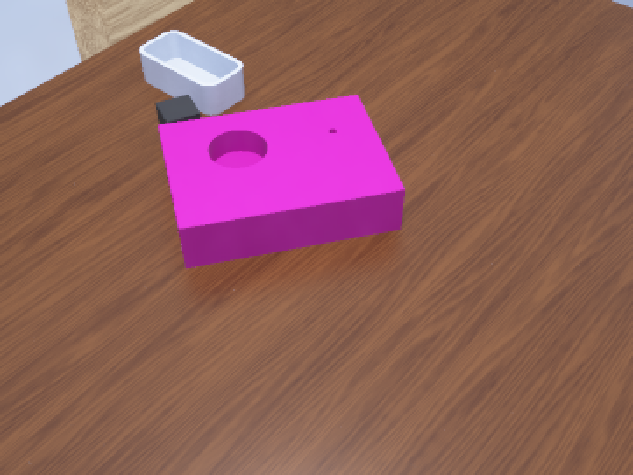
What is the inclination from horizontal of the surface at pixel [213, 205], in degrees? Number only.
0
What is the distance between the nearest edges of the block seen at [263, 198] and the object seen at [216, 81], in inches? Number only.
2
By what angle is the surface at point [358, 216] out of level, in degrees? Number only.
90
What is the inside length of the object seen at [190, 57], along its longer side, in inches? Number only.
3
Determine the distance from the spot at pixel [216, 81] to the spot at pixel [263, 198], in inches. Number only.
6
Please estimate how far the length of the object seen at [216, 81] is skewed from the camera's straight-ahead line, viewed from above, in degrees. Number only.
51
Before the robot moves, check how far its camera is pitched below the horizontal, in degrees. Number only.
45
